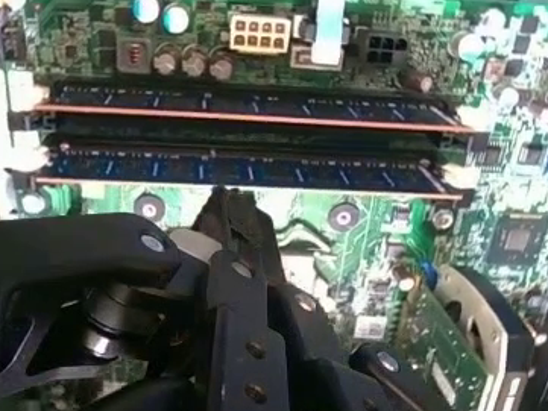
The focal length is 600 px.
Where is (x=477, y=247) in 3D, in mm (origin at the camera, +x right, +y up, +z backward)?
(81, -18, -249)

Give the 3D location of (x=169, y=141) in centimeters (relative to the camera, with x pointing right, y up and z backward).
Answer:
(-3.6, 2.2, -20.8)

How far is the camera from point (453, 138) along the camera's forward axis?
21.3cm

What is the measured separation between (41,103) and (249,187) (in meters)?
0.070

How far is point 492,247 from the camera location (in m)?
0.250

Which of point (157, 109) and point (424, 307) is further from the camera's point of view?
point (424, 307)

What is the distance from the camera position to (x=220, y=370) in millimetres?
82

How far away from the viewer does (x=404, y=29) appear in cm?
21.0

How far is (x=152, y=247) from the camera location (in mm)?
110

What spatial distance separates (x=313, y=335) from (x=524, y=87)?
15.3cm

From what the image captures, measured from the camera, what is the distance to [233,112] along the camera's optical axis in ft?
0.611

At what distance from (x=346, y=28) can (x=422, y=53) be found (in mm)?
29

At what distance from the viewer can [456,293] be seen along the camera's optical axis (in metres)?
0.216

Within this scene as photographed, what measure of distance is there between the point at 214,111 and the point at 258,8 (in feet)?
0.133

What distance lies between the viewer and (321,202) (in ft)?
0.764

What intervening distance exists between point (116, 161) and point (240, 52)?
0.177 ft

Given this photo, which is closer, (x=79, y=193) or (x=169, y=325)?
(x=169, y=325)

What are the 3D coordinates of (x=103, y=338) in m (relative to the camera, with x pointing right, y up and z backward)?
(-0.030, -0.024, -0.103)

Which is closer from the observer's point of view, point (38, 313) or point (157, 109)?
point (38, 313)

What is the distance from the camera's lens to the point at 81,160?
194mm

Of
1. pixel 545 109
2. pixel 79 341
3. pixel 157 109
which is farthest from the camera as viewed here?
pixel 545 109

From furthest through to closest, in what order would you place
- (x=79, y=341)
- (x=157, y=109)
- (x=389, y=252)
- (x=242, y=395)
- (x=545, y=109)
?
(x=389, y=252) → (x=545, y=109) → (x=157, y=109) → (x=79, y=341) → (x=242, y=395)

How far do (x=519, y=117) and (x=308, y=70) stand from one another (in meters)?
0.080
